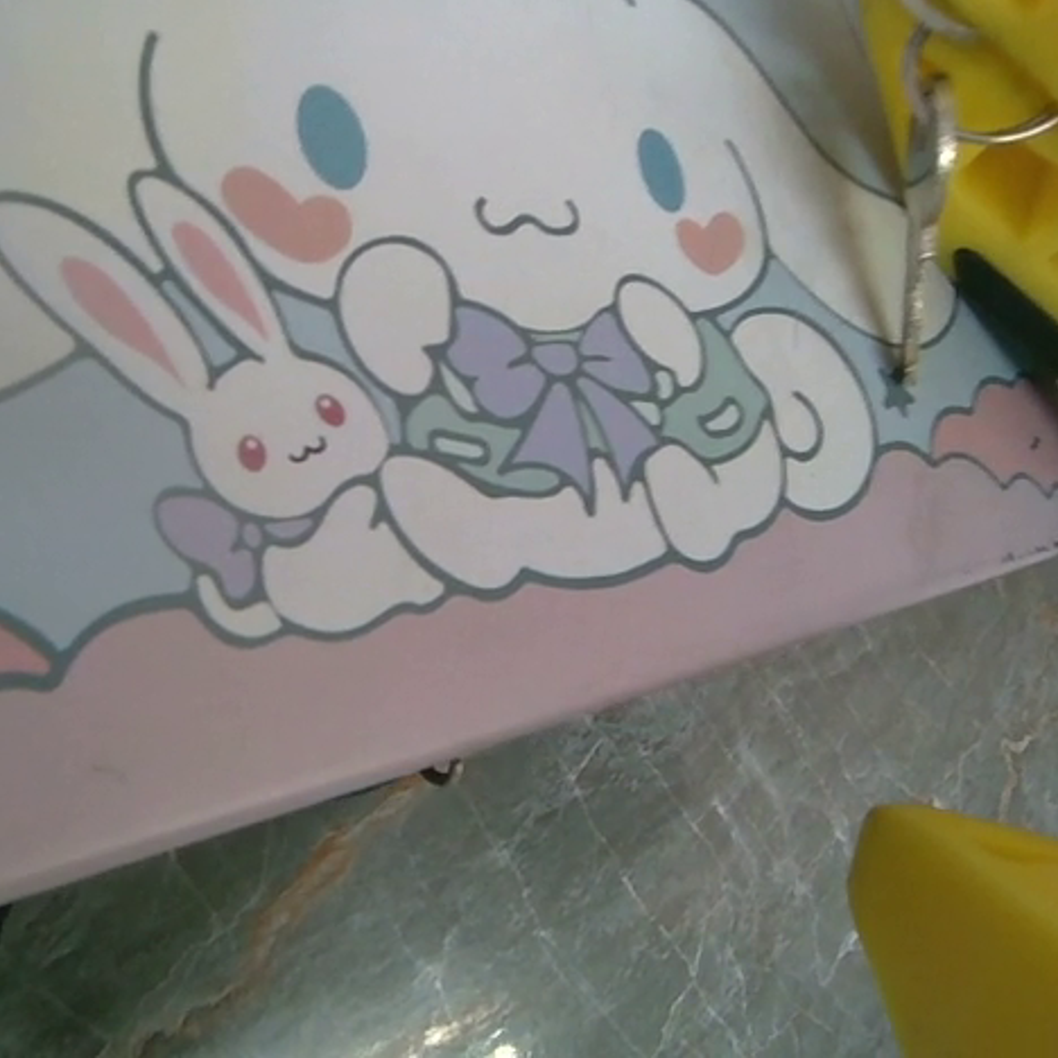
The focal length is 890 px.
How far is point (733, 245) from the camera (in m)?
0.087
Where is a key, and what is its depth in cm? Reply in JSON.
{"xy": [934, 120], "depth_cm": 8.7}
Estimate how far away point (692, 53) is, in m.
0.089
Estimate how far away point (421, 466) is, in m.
0.064
